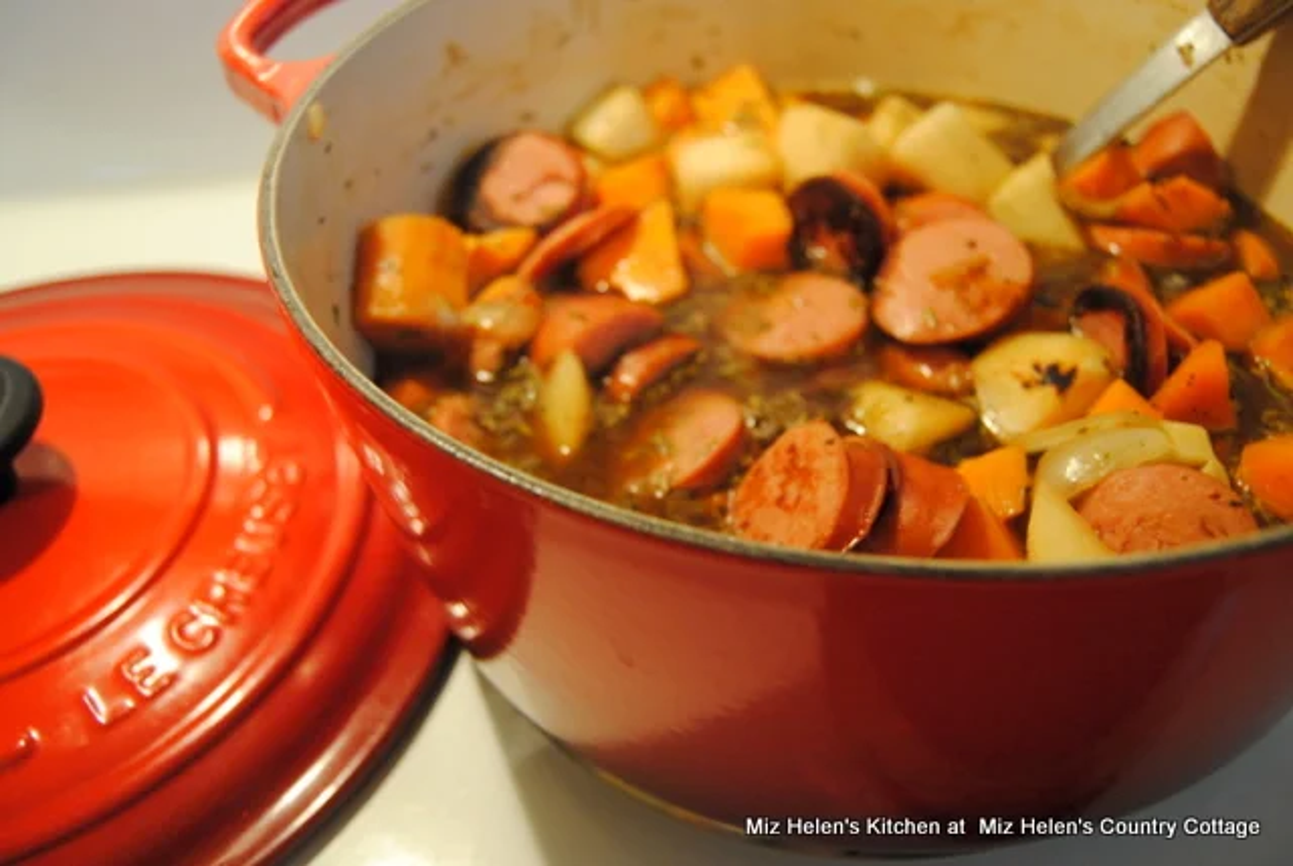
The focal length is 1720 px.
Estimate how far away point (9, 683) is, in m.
0.352
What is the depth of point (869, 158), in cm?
47.6
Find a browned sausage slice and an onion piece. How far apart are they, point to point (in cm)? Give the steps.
Browned sausage slice: at (1164, 509), depth ~ 34.9 cm
Onion piece: at (1102, 457), depth ~ 36.9 cm
Offset in the image plane ~ 1.3 cm
Depth offset = 36.9 - 34.9 = 2.0 cm
Total distance = sqrt(offset in the image plane**2 + depth offset**2) = sqrt(1.3**2 + 2.0**2) = 2.4 cm
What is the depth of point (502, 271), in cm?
45.0
